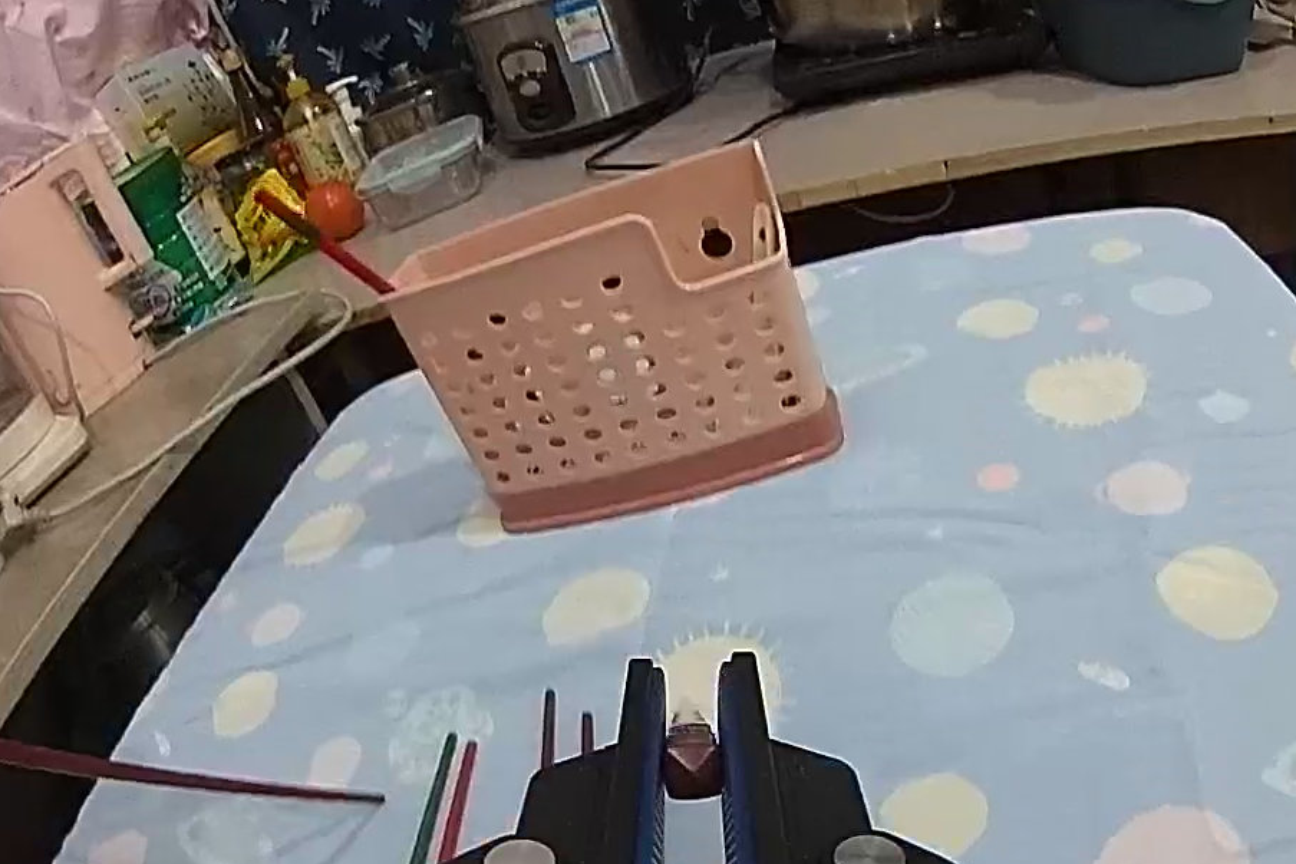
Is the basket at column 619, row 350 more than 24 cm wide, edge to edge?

nope

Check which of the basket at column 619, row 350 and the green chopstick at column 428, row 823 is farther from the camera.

The basket is the farther one.

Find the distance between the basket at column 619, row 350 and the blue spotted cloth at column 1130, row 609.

About 24.4 cm.

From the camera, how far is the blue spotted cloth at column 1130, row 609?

I'd say 29.8 cm.

